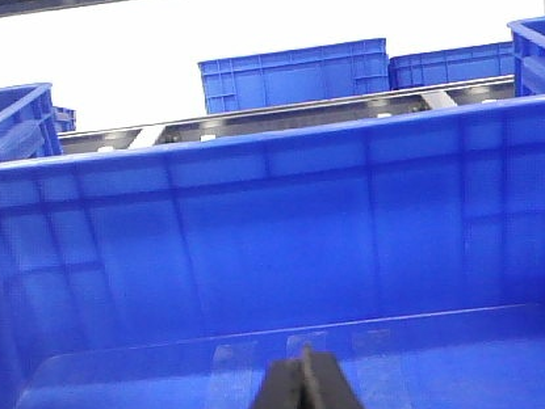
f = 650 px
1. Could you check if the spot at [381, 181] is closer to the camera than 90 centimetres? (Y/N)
Y
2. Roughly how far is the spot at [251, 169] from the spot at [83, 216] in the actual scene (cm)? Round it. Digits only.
13
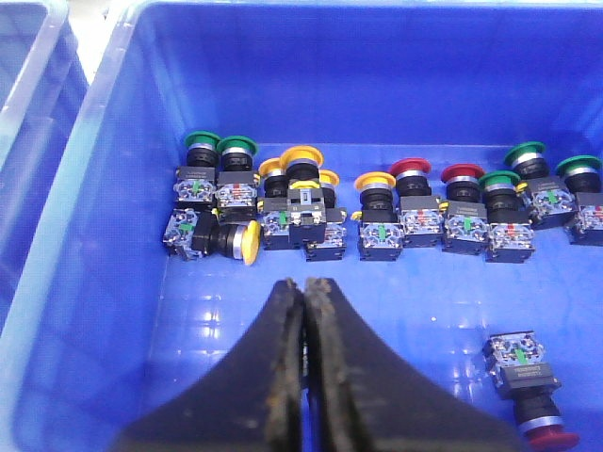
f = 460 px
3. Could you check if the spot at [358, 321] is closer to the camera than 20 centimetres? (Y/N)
Y
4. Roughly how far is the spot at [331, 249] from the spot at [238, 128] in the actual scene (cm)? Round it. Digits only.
16
